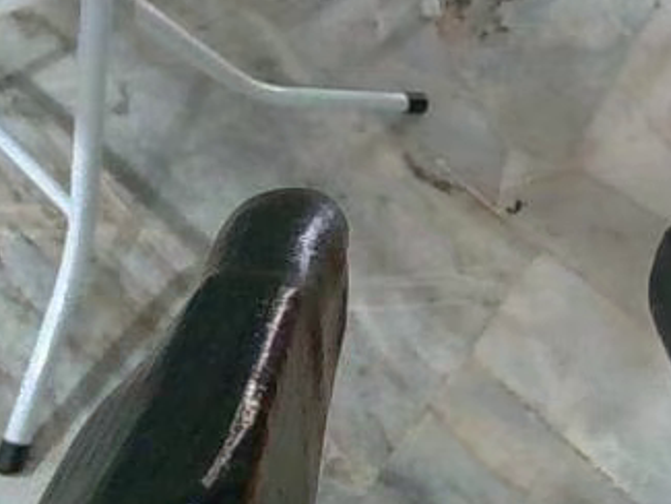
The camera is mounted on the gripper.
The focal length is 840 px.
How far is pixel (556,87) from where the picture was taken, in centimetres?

102.7 centimetres.

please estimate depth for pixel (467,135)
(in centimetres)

100.1 centimetres.

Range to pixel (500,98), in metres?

1.026 metres.

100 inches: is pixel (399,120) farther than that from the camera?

No.

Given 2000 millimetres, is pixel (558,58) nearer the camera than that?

Yes.

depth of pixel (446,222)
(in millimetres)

940 millimetres.

